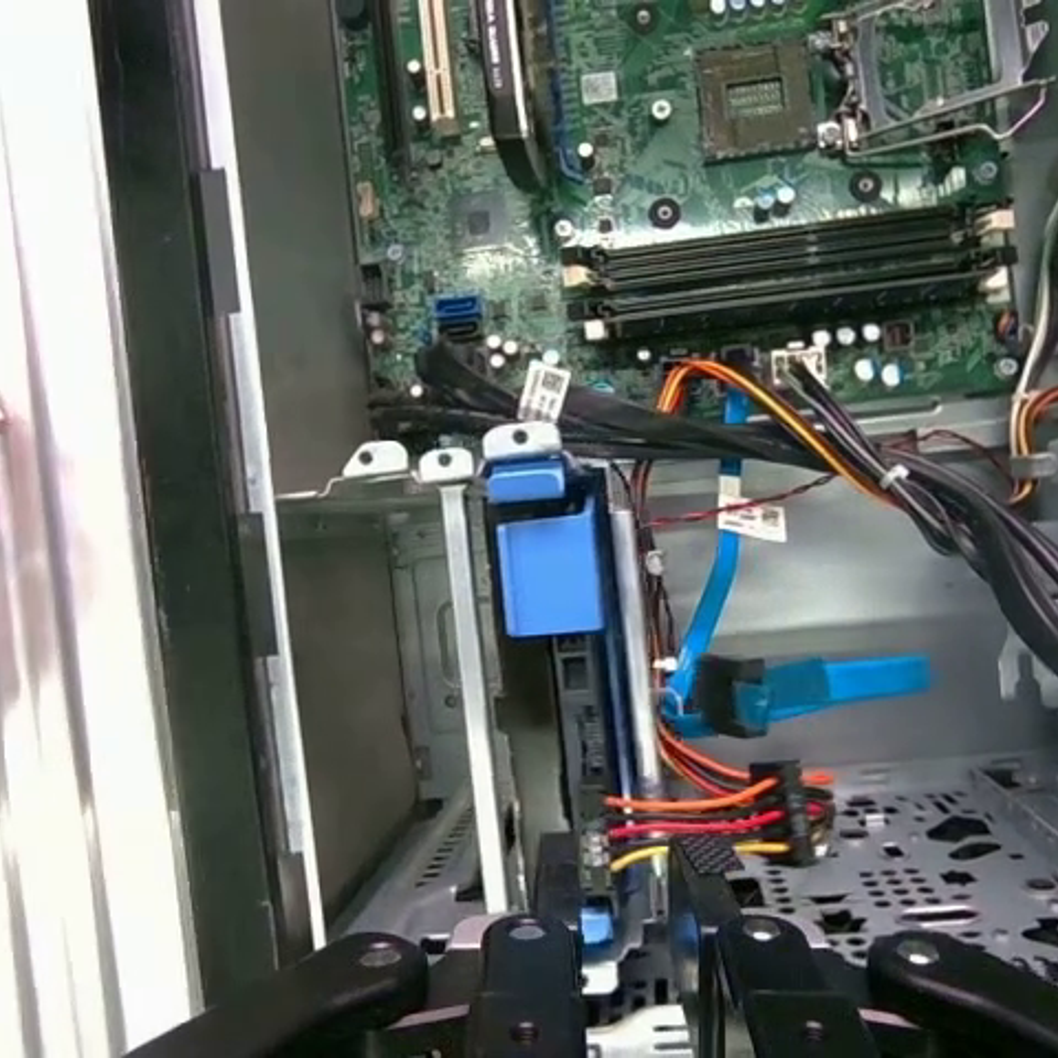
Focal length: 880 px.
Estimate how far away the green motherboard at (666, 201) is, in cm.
32.6
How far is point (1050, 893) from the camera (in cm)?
24.1
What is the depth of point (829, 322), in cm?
32.2
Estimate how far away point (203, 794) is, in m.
0.188
